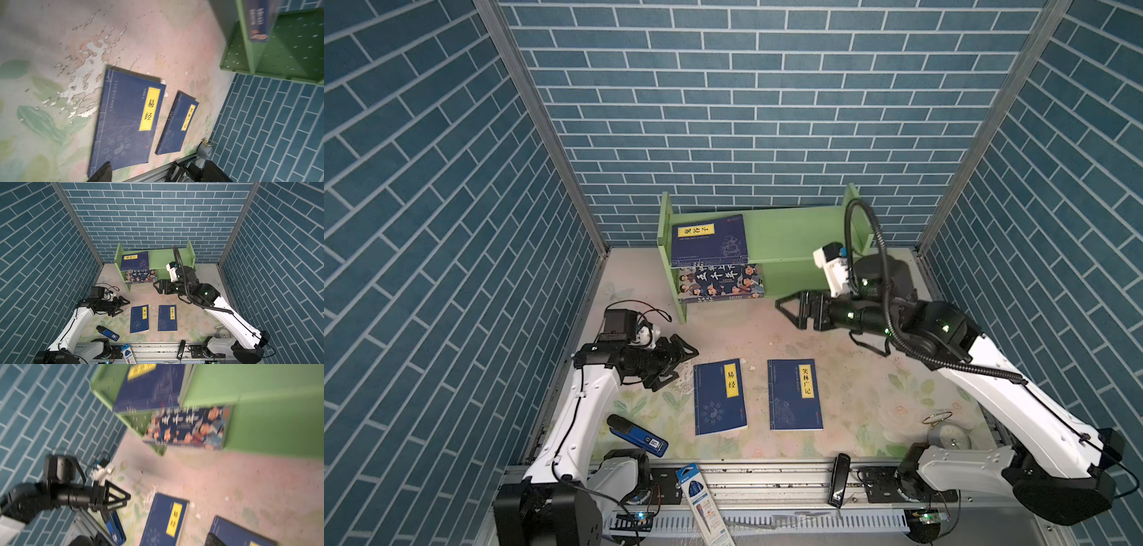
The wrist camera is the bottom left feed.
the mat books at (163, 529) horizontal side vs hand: right
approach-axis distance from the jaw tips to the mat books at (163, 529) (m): 0.241
